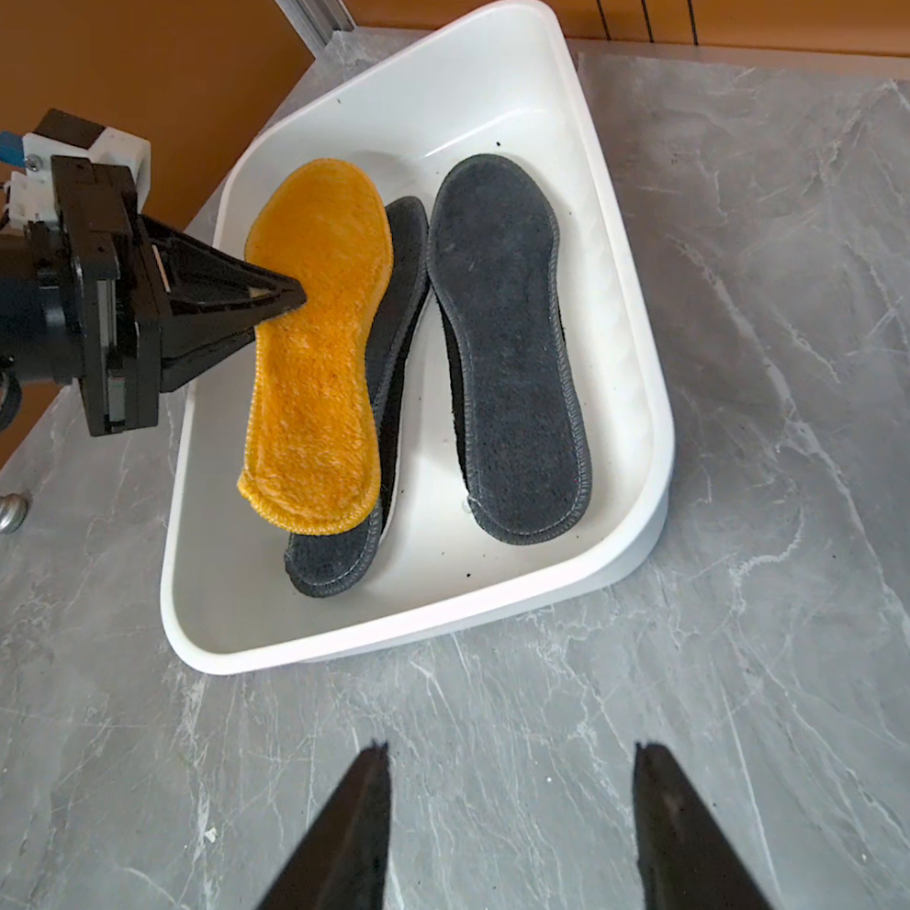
Question: Turn the image a quarter turn anticlockwise: which of the orange-yellow insole @ x=312, y=472 or the dark grey insole @ x=496, y=230 is then nearer the left-hand edge?
A: the dark grey insole B: the orange-yellow insole
Answer: A

Question: After turning the picture upside down, would the orange-yellow insole @ x=312, y=472 end up nearer the bottom edge than the dark grey insole @ x=496, y=230?
A: yes B: no
Answer: B

Question: From the viewpoint of someone looking back toward the camera, is the dark grey insole @ x=496, y=230 left of the orange-yellow insole @ x=312, y=472?
A: no B: yes
Answer: B

